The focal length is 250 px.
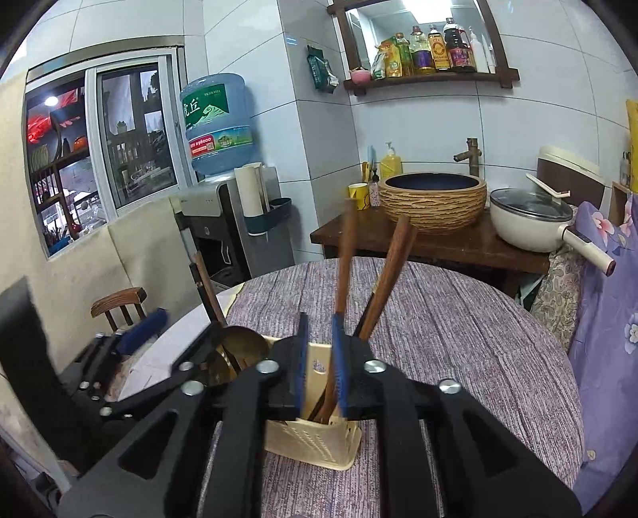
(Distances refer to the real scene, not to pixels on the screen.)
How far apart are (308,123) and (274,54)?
317 mm

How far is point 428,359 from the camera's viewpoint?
315 mm

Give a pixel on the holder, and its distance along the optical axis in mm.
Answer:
(315, 442), 153 mm

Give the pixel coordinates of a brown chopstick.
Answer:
(344, 259)

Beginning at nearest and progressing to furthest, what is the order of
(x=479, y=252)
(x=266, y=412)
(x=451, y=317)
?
(x=266, y=412) → (x=451, y=317) → (x=479, y=252)

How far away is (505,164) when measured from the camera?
0.731 metres

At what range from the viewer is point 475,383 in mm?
255

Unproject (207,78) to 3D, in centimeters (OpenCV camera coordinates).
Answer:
(-39.0, -62.2, 61.7)

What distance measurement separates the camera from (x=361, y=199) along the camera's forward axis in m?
1.020

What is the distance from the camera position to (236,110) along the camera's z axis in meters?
0.726

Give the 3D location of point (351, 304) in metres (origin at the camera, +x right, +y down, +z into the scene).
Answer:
(0.062, 0.092, 0.473)

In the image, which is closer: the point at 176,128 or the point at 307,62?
the point at 307,62

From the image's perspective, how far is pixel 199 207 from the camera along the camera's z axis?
81.0 cm

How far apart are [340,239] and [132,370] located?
700 mm

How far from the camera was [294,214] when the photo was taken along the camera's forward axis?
966 millimetres

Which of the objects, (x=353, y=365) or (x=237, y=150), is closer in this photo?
(x=353, y=365)

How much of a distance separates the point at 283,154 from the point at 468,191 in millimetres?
650

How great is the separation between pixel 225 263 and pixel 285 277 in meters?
0.450

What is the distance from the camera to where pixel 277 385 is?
0.070 meters
